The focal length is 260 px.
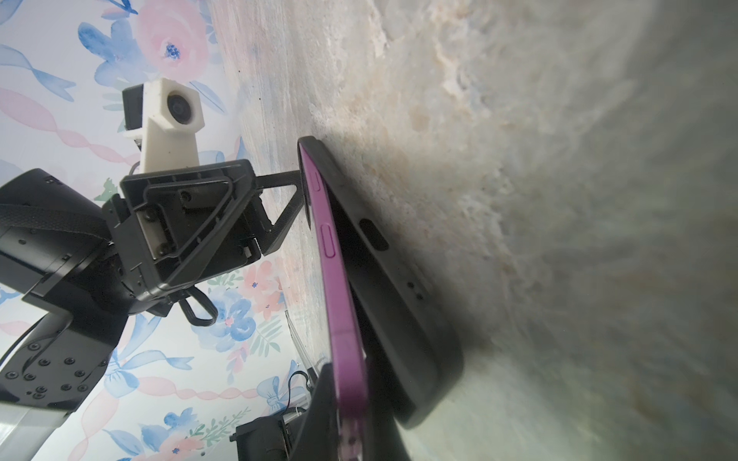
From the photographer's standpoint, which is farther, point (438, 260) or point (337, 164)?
point (337, 164)

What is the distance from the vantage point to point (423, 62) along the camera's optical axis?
7.9 cm

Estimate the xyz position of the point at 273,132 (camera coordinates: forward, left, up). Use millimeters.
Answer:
(277, 81, 99)

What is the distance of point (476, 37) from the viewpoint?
0.063 m

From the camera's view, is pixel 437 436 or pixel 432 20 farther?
pixel 437 436

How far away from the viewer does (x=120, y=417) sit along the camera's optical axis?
1.848ft

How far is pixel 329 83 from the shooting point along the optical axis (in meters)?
0.135

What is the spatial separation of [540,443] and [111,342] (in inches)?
11.14

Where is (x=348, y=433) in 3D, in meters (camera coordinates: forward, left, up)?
(0.071, 0.000, -0.052)

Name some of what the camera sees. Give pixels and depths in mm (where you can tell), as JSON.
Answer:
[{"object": "purple-edged phone", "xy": [345, 319], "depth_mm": 78}, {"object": "black phone case", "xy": [399, 319]}]

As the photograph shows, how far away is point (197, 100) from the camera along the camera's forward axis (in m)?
0.210

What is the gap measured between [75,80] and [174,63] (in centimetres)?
16.1

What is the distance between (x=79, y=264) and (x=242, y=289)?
0.461 meters

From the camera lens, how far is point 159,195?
0.496 ft

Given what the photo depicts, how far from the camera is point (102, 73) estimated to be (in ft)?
1.552

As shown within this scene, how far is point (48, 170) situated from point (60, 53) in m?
0.191

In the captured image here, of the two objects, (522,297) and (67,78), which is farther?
(67,78)

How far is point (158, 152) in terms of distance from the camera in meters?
0.184
